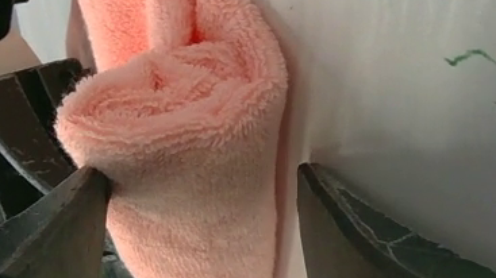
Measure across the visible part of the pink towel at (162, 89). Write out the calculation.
Physical size: about 5.5 cm
Opposite edges: (66, 101), (286, 74)
Apparent size = sqrt((286 - 66)^2 + (101 - 74)^2) = 222 px
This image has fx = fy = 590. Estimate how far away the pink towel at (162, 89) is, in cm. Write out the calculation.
Depth = focal length * physical size / apparent size = 590 * 5.5 / 222 = 14.6 cm
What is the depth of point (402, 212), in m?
0.120
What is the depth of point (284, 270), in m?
0.181
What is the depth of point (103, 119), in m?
0.143
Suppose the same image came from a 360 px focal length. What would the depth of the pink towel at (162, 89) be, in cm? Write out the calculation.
Depth = focal length * physical size / apparent size = 360 * 5.5 / 222 = 8.9 cm
